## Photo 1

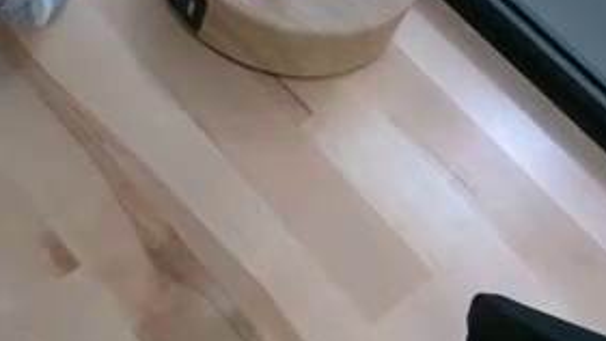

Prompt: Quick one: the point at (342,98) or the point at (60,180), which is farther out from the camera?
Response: point at (342,98)

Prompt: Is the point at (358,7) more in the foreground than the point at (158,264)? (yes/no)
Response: no

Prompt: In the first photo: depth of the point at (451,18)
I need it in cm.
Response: 43.8

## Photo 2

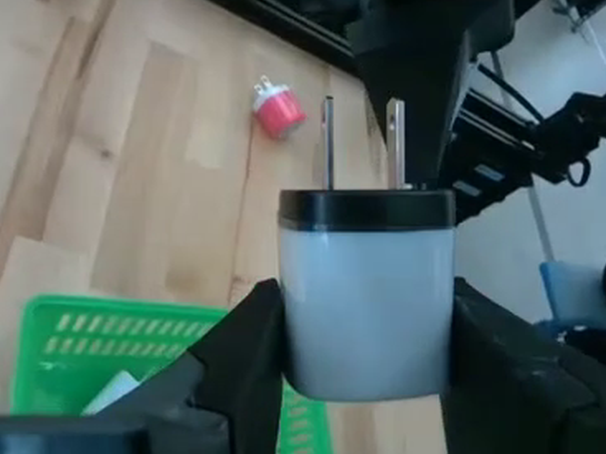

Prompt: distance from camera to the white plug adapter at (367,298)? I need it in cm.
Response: 8.3

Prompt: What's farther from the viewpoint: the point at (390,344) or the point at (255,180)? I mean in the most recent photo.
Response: point at (255,180)

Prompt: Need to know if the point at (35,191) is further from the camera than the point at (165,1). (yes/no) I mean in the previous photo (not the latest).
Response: no

